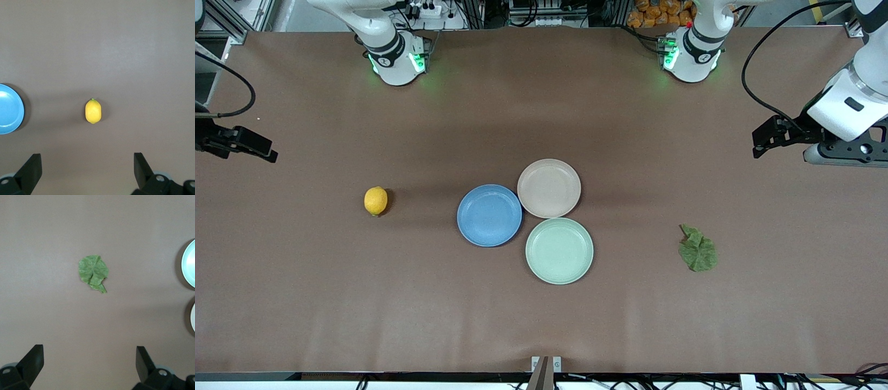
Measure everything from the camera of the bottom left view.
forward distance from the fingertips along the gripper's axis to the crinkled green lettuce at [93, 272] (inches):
17
